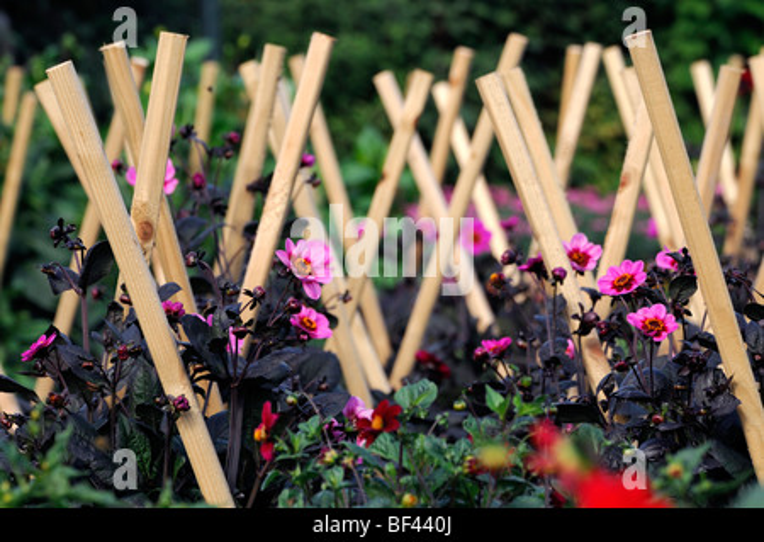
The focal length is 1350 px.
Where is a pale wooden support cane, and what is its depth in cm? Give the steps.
Location: (140, 282)
Endpoints: (58, 65), (221, 503)
Apparent size = sqrt((221 - 58)^2 + (503 - 65)^2) = 467 px
Actual size: about 57.9 cm
Depth = focal length * actual size / apparent size = 1350 * 57.9 / 467 = 167.4 cm
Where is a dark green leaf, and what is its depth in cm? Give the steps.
Location: (95, 264)
Endpoints: (82, 287), (107, 242)
Apparent size = sqrt((107 - 82)^2 + (287 - 242)^2) = 51 px
Actual size: about 6.8 cm
Depth = focal length * actual size / apparent size = 1350 * 6.8 / 51 = 180.0 cm
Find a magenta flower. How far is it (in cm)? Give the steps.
Location: (308, 264)
Endpoints: (291, 240), (320, 296)
Apparent size = sqrt((320 - 291)^2 + (296 - 240)^2) = 63 px
Actual size: about 8.5 cm
Depth = focal length * actual size / apparent size = 1350 * 8.5 / 63 = 182.1 cm
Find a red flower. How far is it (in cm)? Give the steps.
Location: (265, 430)
Endpoints: (265, 459), (267, 401)
Apparent size = sqrt((267 - 265)^2 + (459 - 401)^2) = 58 px
Actual size: about 6.9 cm
Depth = focal length * actual size / apparent size = 1350 * 6.9 / 58 = 160.6 cm
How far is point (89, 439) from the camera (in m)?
1.681
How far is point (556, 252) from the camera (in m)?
1.824
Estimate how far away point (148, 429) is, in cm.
169.7
